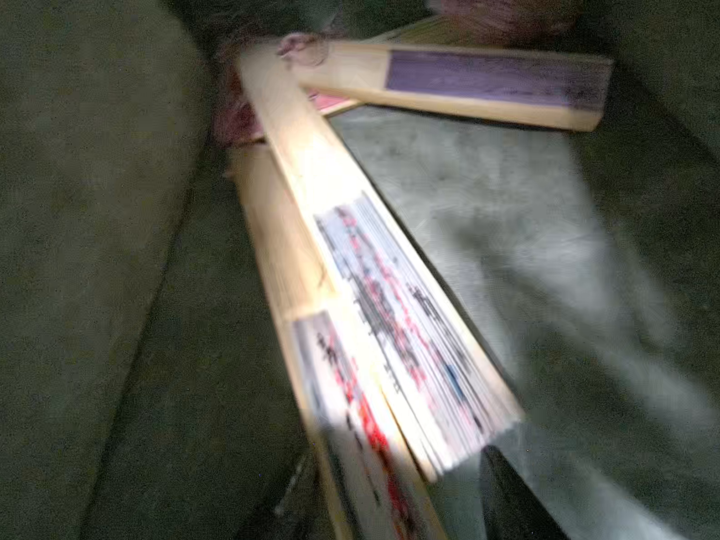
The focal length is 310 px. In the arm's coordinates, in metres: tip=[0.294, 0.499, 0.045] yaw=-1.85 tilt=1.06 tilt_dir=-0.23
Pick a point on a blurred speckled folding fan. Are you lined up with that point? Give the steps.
Blurred speckled folding fan: at (355, 426)
Spot straight below the gripper: (391, 457)
Error right in the image ~ -0.010 m
Error up in the image ~ 0.007 m
Image right, in the arm's axes = (cos(yaw), sin(yaw)) = (cos(-1.85), sin(-1.85)) = (-0.276, -0.961)
Image up, in the arm's axes = (-sin(yaw), cos(yaw)) = (0.961, -0.276)
Move = error right * image right + error up * image up = -0.010 * (-0.276, -0.961) + 0.007 * (0.961, -0.276) = (0.009, 0.008) m
Goal = tip + move = (0.294, 0.499) + (0.009, 0.008) = (0.303, 0.507) m
Distance to move = sqrt(0.009**2 + 0.008**2) = 0.012 m
Lined up (within 0.02 m)? 0.012 < 0.02, so yes
